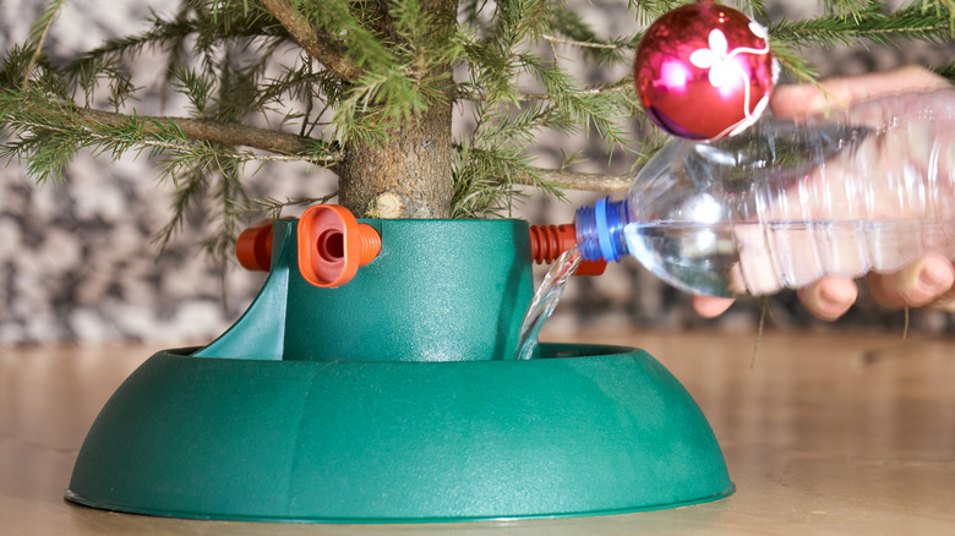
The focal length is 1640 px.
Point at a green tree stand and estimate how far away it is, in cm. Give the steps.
Pixel: (399, 405)
Opposite edges: (96, 420), (688, 395)
Size in pixels = sqrt((688 - 96)**2 + (420 - 395)**2) = 593 px
Physical size ~ 27.4 cm
Depth = focal length * physical size / size in pixels = 1640 * 27.4 / 593 = 75.8 cm
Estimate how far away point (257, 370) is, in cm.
76.0
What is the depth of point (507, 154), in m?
0.91
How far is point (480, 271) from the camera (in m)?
0.81
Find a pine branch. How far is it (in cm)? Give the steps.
Pixel: (183, 125)
Opposite edges: (4, 110), (332, 159)
Size in pixels = sqrt((332 - 4)**2 + (159 - 110)**2) = 332 px
Physical size ~ 17.9 cm
Depth = focal length * physical size / size in pixels = 1640 * 17.9 / 332 = 88.4 cm
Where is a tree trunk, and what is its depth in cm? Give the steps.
Pixel: (402, 170)
Opposite edges: (343, 204), (451, 140)
Size in pixels = sqrt((451 - 343)**2 + (204 - 140)**2) = 126 px
Physical size ~ 6.6 cm
Depth = focal length * physical size / size in pixels = 1640 * 6.6 / 126 = 85.9 cm
